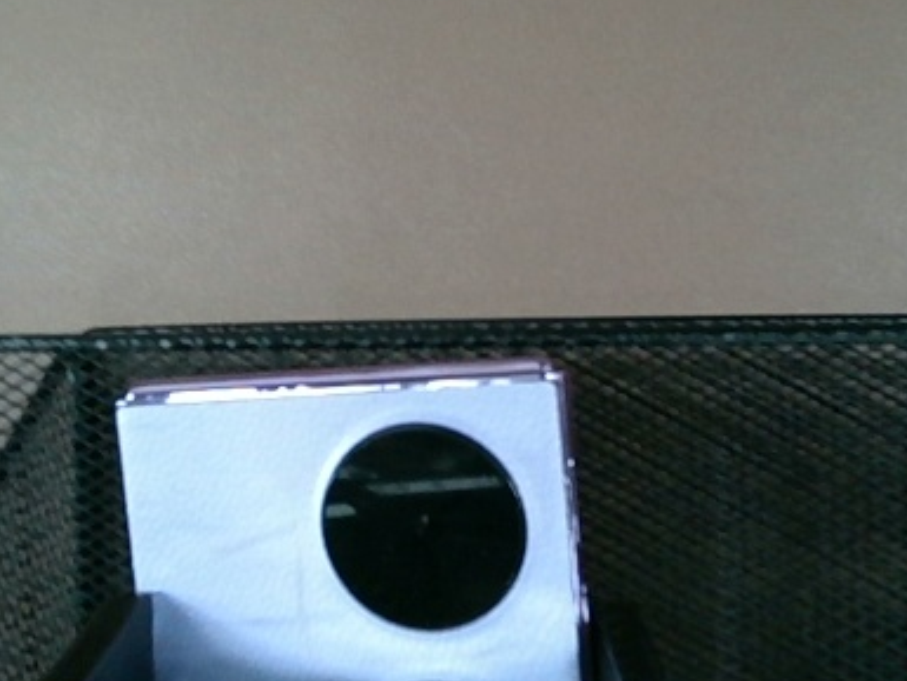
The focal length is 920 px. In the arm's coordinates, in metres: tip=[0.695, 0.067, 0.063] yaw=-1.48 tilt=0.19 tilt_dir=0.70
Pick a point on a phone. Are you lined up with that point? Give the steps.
Phone: at (363, 514)
Where the gripper would land: (379, 637)
Error right in the image: about 0.000 m
Error up in the image: about 0.025 m
Image right, in the arm's axes = (cos(yaw), sin(yaw)) = (cos(-1.48), sin(-1.48)) = (0.091, -0.996)
Image up, in the arm's axes = (-sin(yaw), cos(yaw)) = (0.996, 0.091)
Move = error right * image right + error up * image up = 0.000 * (0.091, -0.996) + 0.025 * (0.996, 0.091) = (0.025, 0.002) m
Target = tip + move = (0.695, 0.067) + (0.025, 0.002) = (0.720, 0.069) m
Length of the move = sqrt(0.025^2 + 0.002^2) = 0.025 m
Lined up (within 0.02 m)? 0.025 >= 0.02, so no
